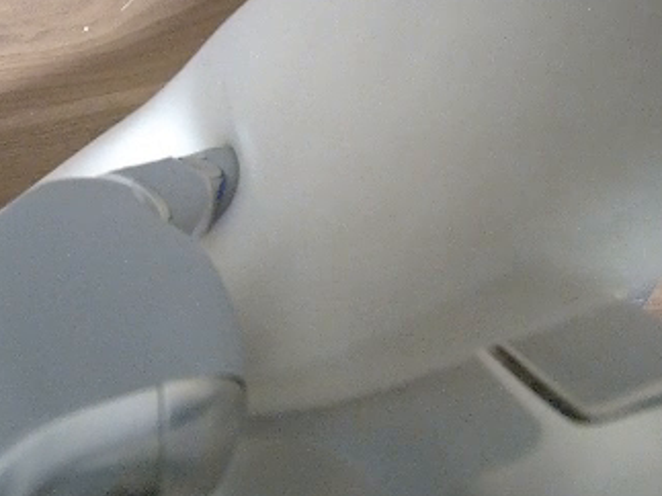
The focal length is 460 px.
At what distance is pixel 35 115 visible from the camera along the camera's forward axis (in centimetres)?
30.5

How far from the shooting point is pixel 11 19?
25.0 cm

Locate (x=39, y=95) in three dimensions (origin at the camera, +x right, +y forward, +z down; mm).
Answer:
(-209, 292, -101)

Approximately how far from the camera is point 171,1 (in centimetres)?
24.7

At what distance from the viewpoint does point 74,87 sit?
287mm

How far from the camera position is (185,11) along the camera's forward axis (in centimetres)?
25.1

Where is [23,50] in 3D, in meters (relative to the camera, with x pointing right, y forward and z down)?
(-0.204, 0.266, -0.121)

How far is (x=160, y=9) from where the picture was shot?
249 millimetres

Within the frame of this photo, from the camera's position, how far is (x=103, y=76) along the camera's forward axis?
11.07 inches

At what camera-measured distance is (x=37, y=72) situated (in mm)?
279
